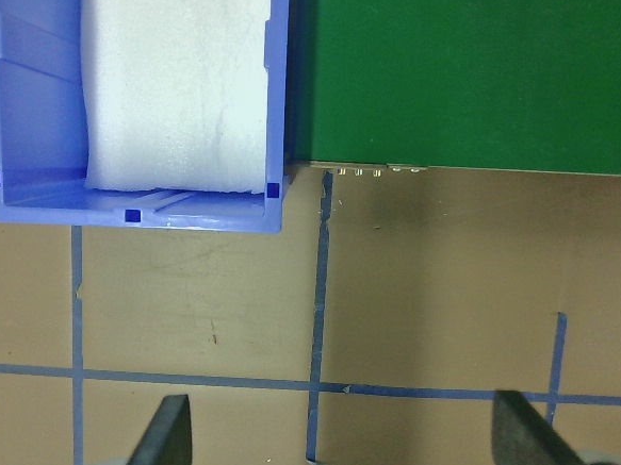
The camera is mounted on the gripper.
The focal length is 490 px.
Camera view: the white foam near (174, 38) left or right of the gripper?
left

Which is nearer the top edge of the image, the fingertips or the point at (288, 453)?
the fingertips

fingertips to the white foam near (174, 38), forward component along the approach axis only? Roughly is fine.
11 in

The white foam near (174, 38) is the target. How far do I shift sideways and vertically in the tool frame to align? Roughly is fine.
left by 5 in, then up by 7 in

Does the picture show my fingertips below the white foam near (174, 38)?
yes

